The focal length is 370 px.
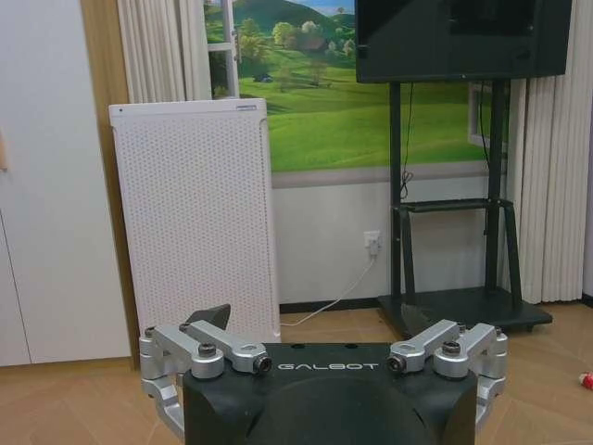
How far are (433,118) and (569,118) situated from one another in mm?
634

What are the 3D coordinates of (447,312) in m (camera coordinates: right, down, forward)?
(0.706, 0.402, 1.717)

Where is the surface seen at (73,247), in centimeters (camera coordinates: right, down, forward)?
(-86.7, 7.8, 139.2)

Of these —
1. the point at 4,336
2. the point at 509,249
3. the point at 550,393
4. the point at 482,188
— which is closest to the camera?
the point at 550,393

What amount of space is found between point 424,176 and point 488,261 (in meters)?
0.563

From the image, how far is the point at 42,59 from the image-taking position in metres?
1.270

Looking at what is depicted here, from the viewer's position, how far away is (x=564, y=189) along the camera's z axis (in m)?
1.816

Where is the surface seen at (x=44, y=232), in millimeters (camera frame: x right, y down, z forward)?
(-969, 17, 1377)

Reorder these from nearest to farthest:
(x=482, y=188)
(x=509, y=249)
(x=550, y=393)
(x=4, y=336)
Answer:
(x=550, y=393)
(x=4, y=336)
(x=509, y=249)
(x=482, y=188)

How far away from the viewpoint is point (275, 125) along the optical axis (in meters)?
1.836

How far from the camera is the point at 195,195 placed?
53.31 inches

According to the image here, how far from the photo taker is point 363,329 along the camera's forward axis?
179.5cm

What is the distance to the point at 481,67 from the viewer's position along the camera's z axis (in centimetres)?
160.0

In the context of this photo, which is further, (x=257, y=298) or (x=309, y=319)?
(x=309, y=319)

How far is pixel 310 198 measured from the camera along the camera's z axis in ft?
6.280

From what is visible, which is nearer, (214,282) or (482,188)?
(214,282)

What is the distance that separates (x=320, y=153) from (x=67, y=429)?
1526 millimetres

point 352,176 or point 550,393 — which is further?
point 352,176

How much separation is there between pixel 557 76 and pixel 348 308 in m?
1.544

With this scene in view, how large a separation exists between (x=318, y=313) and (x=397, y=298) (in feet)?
1.426

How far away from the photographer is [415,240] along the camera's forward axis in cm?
198.4

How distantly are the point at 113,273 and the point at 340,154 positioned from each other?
46.77 inches

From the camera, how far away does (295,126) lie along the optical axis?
1.843 metres
